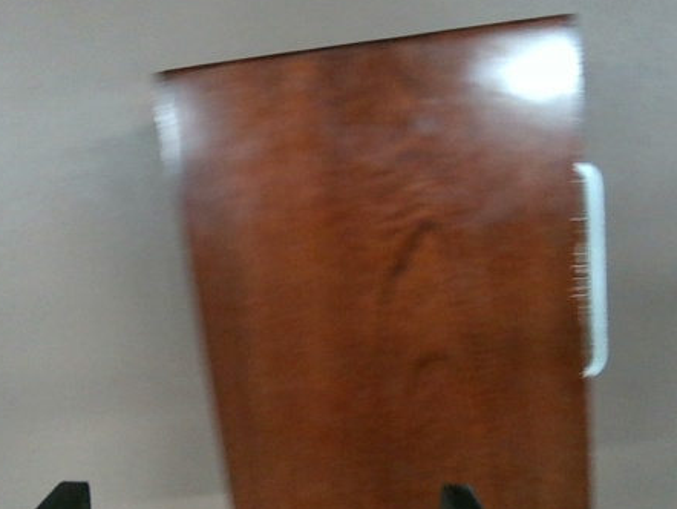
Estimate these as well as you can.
(1) Give me the range from the camera to pixel (153, 170). Round it. Say it as you would aloud.
Solution: fifty-eight centimetres
(2) Pixel (28, 42) is how far from the camera? Round it. Say it as you would aloud.
Solution: fifty-six centimetres
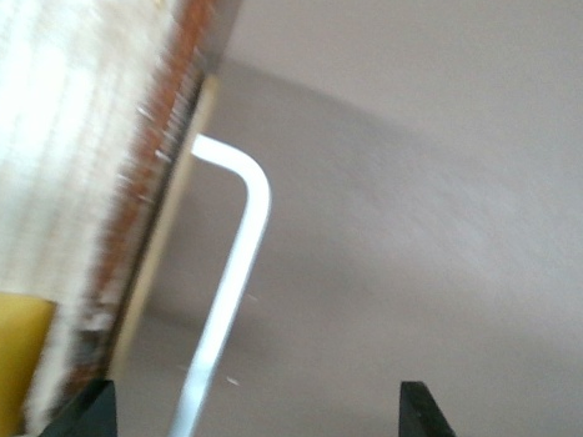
(3) Give me the range from the camera to pixel (276, 58). Round it. Say it as you would aloud.
Solution: thirty-one centimetres
(4) Pixel (532, 292) is how far from the camera? Round it. Say it as you would aloud.
Solution: thirty-two centimetres
